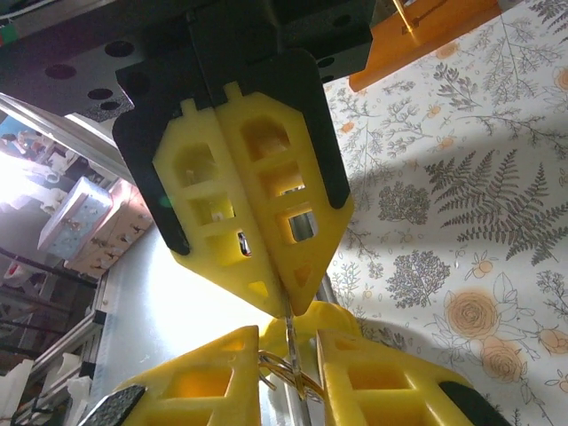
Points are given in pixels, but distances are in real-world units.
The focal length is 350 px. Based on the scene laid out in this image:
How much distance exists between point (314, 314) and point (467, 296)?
134 millimetres

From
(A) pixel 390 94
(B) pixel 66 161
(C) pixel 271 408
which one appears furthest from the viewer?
(B) pixel 66 161

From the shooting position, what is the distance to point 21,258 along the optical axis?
98.2 cm

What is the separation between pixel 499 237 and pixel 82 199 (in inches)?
30.89

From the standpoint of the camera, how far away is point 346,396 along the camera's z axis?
6.1cm

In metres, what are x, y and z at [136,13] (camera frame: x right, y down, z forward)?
(-0.033, -0.043, 0.074)

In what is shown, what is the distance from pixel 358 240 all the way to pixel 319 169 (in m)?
0.333

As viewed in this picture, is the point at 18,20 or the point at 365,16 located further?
the point at 365,16

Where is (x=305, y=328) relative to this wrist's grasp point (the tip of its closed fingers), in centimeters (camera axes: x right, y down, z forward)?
(1.7, 7.3, 23.1)

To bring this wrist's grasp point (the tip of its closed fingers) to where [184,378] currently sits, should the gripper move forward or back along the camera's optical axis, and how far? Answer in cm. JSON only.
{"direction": "back", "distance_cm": 2.3}

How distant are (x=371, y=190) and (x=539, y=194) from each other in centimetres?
17.5

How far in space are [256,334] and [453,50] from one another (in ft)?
1.640

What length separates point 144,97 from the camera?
81 mm

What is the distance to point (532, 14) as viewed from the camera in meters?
0.398

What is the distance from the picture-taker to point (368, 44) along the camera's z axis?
0.381 feet

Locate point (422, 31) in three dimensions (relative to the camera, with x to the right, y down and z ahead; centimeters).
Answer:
(19.4, -26.0, 49.3)

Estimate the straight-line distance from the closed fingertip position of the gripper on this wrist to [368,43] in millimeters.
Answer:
98

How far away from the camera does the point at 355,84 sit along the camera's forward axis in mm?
545

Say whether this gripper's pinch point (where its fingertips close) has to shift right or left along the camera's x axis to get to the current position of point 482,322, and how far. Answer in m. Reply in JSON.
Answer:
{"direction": "right", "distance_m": 0.158}

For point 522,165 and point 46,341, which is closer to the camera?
point 522,165

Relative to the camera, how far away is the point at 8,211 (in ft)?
3.583

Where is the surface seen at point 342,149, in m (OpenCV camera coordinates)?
(0.081, -0.092, 0.507)

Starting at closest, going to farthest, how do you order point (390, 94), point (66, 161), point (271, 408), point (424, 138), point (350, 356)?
point (350, 356) < point (271, 408) < point (424, 138) < point (390, 94) < point (66, 161)

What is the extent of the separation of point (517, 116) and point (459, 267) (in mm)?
170

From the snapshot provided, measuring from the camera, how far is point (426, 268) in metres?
0.334

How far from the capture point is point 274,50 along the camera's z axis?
78 millimetres

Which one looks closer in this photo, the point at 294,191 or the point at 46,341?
the point at 294,191
